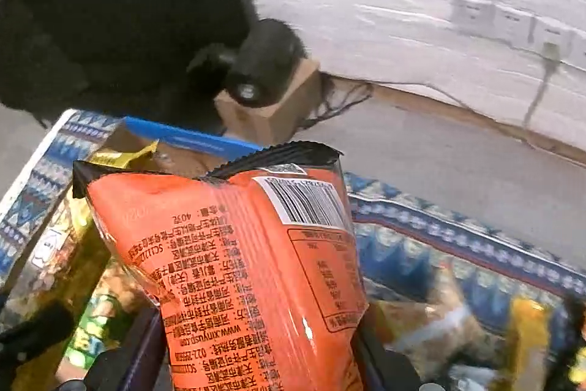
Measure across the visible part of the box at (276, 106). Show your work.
Physical size ~ 26.3 cm
Endpoints: (226, 127), (321, 89)
Apparent size = sqrt((321 - 226)**2 + (127 - 89)**2) = 102 px
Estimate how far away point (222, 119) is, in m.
0.950
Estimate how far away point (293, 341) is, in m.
0.088
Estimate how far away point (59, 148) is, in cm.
55.1
